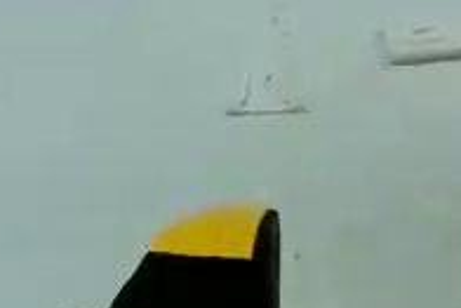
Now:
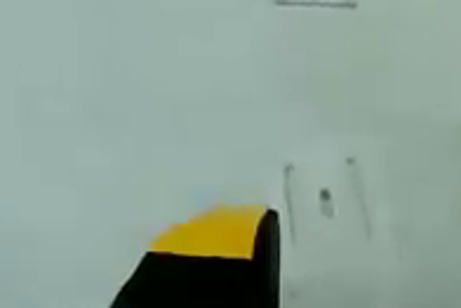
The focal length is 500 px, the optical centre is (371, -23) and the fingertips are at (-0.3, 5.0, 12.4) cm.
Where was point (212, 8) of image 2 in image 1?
[168, 123]
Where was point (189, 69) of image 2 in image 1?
[146, 179]
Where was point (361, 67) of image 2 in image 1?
[308, 167]
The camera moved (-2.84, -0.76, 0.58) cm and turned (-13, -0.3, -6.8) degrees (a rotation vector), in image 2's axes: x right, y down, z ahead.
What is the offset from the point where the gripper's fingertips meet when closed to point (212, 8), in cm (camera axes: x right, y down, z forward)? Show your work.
Same point in image 1: (168, 123)
Lens distortion: too large to triangulate
Depth by eye ≈ 22.9 cm
Right of the camera ≈ -7.5 cm
Down from the camera ≈ 1.5 cm
Offset = (right, down, depth) - fingertips = (-7.5, 1.5, 22.9) - (-0.3, 5.0, 12.4) = (-7.2, -3.5, 10.5) cm
Is that point where the fingertips would close? no
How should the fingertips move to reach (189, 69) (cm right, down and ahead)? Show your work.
Same point in image 1: (146, 179)
Lens distortion: too large to triangulate
Depth by eye ≈ 19.9 cm
Right of the camera ≈ -7.7 cm
Down from the camera ≈ 3.9 cm
Offset = (right, down, depth) - fingertips = (-7.7, 3.9, 19.9) - (-0.3, 5.0, 12.4) = (-7.4, -1.1, 7.5) cm
Is that point where the fingertips would close? no
